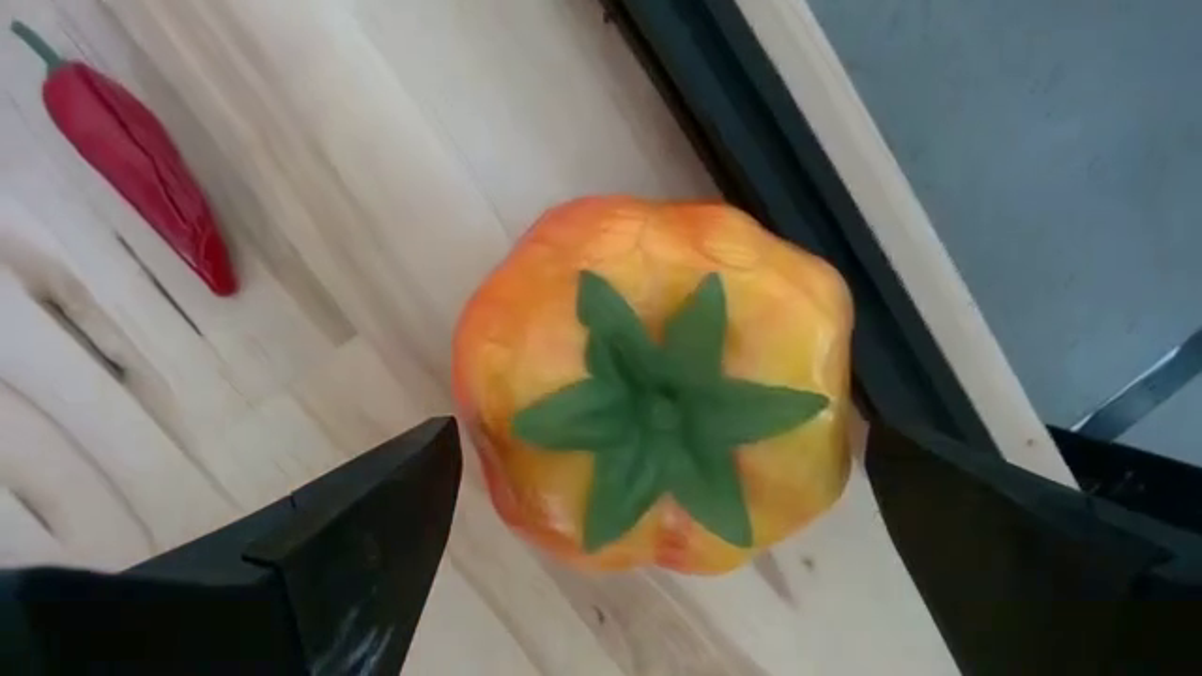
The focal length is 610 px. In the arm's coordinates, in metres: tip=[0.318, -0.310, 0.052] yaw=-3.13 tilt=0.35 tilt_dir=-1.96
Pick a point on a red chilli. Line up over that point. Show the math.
Red chilli: at (138, 154)
Going straight down, the gripper lands at: (666, 445)
Offset right in the image ≈ -0.110 m
Offset up in the image ≈ 0.058 m
Image right, in the arm's axes = (cos(yaw), sin(yaw)) = (cos(-3.13), sin(-3.13)) = (-1.000, -0.012)
Image up, in the arm's axes = (-sin(yaw), cos(yaw)) = (0.012, -1.000)
Move = offset right × image right + offset up × image up = -0.110 × (-1.000, -0.012) + 0.058 × (0.012, -1.000) = (0.111, -0.057) m
Target = tip + move = (0.318, -0.310) + (0.111, -0.057) = (0.429, -0.367) m
Distance to move = √(0.111² + (-0.057)²) = 0.125 m
Lined up before moving (within 0.02 m)? 0.125 ≥ 0.02, so no
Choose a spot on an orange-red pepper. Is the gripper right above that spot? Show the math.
Orange-red pepper: at (656, 384)
Going straight down, the gripper lands at: (666, 445)
Offset right in the image ≈ -0.004 m
Offset up in the image ≈ 0.011 m
Image right, in the arm's axes = (cos(yaw), sin(yaw)) = (cos(-3.13), sin(-3.13)) = (-1.000, -0.012)
Image up, in the arm's axes = (-sin(yaw), cos(yaw)) = (0.012, -1.000)
Move = offset right × image right + offset up × image up = -0.004 × (-1.000, -0.012) + 0.011 × (0.012, -1.000) = (0.004, -0.011) m
Target = tip + move = (0.318, -0.310) + (0.004, -0.011) = (0.322, -0.321) m
Distance to move = √(0.004² + (-0.011)²) = 0.012 m
Lined up (within 0.02 m)? 0.012 < 0.02, so yes
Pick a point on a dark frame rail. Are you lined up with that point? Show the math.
Dark frame rail: at (827, 203)
Going straight down, the gripper lands at: (666, 445)
Offset right in the image ≈ 0.046 m
Offset up in the image ≈ 0.049 m
Image right, in the arm's axes = (cos(yaw), sin(yaw)) = (cos(-3.13), sin(-3.13)) = (-1.000, -0.012)
Image up, in the arm's axes = (-sin(yaw), cos(yaw)) = (0.012, -1.000)
Move = offset right × image right + offset up × image up = 0.046 × (-1.000, -0.012) + 0.049 × (0.012, -1.000) = (-0.045, -0.050) m
Target = tip + move = (0.318, -0.310) + (-0.045, -0.050) = (0.273, -0.360) m
Distance to move = √((-0.045)² + (-0.050)²) = 0.067 m
Lined up (within 0.02 m)? 0.067 ≥ 0.02, so no
